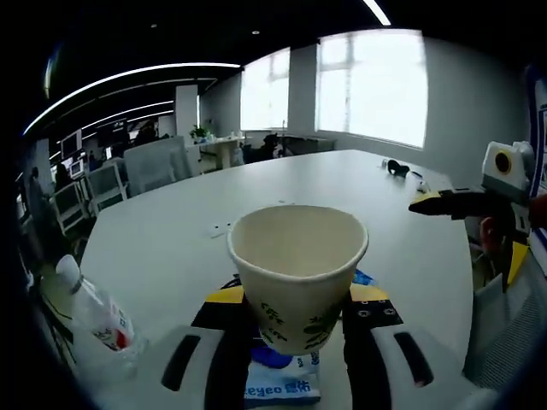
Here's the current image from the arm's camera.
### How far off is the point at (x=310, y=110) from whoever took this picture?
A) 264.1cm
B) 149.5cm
A

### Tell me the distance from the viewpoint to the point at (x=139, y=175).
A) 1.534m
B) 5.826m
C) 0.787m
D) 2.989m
C

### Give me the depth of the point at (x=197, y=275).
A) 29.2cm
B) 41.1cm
A

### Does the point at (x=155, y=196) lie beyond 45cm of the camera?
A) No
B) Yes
B

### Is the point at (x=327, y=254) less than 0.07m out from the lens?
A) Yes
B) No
B

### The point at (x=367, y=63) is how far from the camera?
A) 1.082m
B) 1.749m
B

